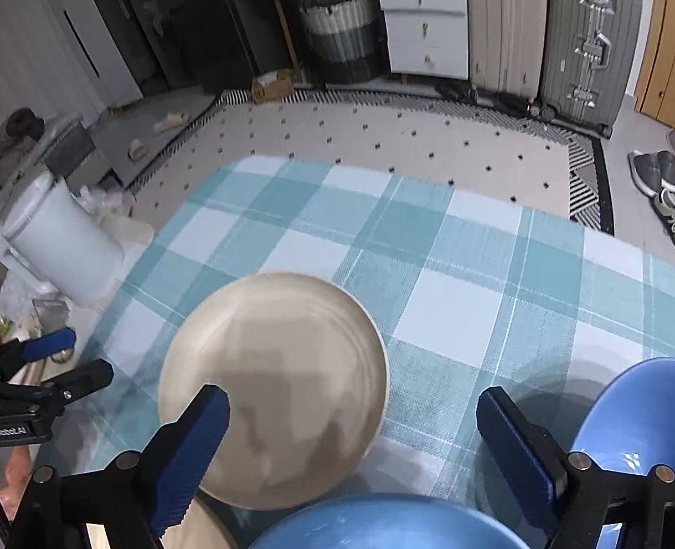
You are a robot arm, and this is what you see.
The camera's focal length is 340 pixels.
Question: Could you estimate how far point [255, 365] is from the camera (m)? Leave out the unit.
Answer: 0.303

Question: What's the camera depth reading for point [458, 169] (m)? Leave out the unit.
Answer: 1.133

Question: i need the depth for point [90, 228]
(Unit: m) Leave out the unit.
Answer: 0.484

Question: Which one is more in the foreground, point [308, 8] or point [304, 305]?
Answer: point [304, 305]

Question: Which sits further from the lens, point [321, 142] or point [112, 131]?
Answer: point [112, 131]

